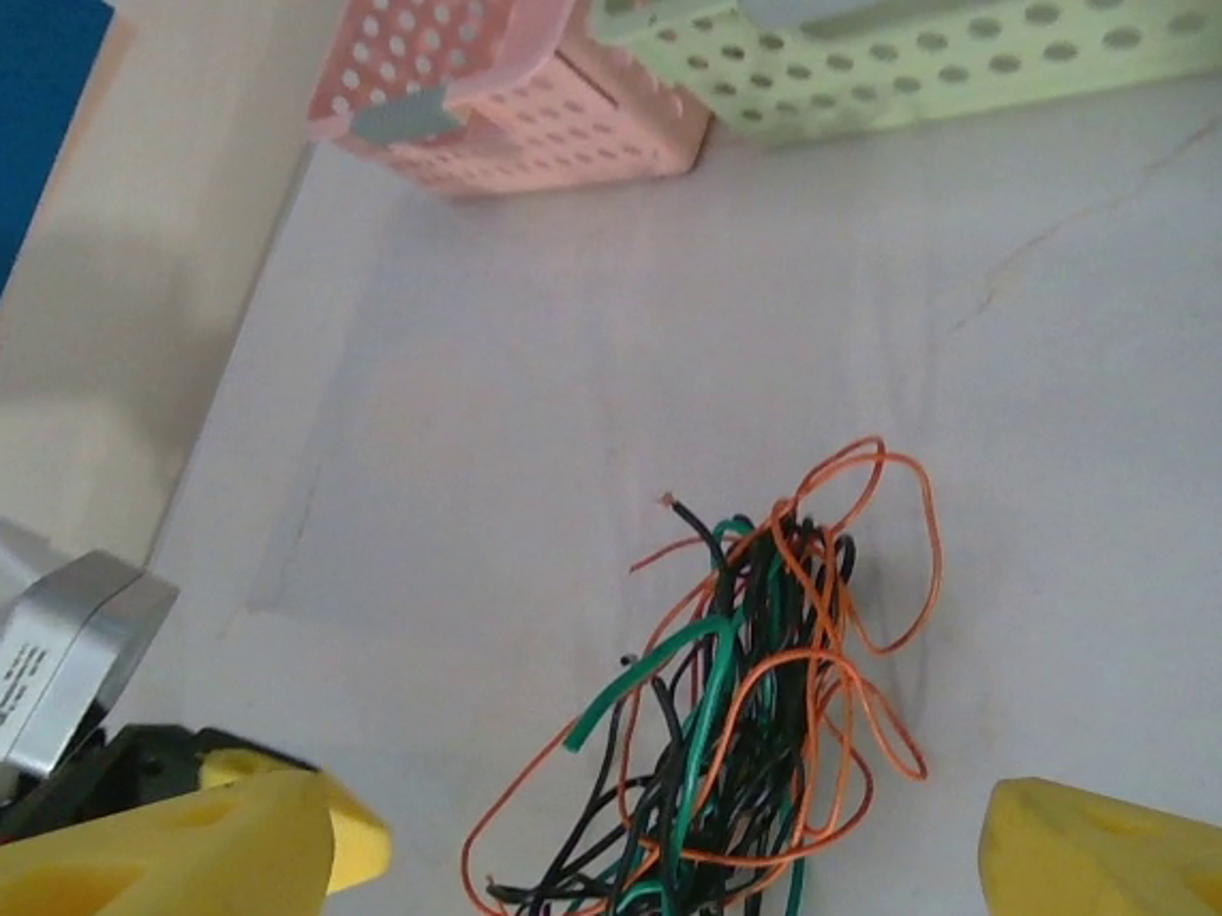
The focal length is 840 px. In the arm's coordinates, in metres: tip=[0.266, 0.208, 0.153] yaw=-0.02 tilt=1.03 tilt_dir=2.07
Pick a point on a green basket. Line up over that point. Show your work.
Green basket: pixel (927, 65)
Spot straight below the gripper: (1035, 829)
Error right in the picture ≈ 0.013 m (measured in the arm's xy plane; from this camera angle, the point appears left of the landing spot)
Error up in the picture ≈ 0.202 m
Picture right, in the arm's axes = (cos(yaw), sin(yaw)) = (cos(-0.02), sin(-0.02)) = (1.000, -0.020)
Picture up, in the arm's axes = (-sin(yaw), cos(yaw)) = (0.020, 1.000)
Move = error right × picture right + error up × picture up = 0.013 × (1.000, -0.020) + 0.202 × (0.020, 1.000) = (0.017, 0.202) m
New position = tip + move = (0.266, 0.208) + (0.017, 0.202) = (0.283, 0.410) m
Length of the move = √(0.017² + 0.202²) = 0.203 m
Lined up before the move (within 0.02 m)? 0.203 ≥ 0.02, so no
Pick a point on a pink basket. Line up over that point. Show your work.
Pink basket: pixel (510, 97)
Spot straight below the gripper: (1035, 829)
Error right in the picture ≈ -0.123 m
Error up in the picture ≈ 0.251 m
Picture right, in the arm's axes = (cos(yaw), sin(yaw)) = (cos(-0.02), sin(-0.02)) = (1.000, -0.020)
Picture up, in the arm's axes = (-sin(yaw), cos(yaw)) = (0.020, 1.000)
Move = error right × picture right + error up × picture up = -0.123 × (1.000, -0.020) + 0.251 × (0.020, 1.000) = (-0.118, 0.253) m
New position = tip + move = (0.266, 0.208) + (-0.118, 0.253) = (0.148, 0.461) m
Length of the move = √((-0.118)² + 0.253²) = 0.279 m
Lined up before the move (within 0.02 m)? 0.279 ≥ 0.02, so no
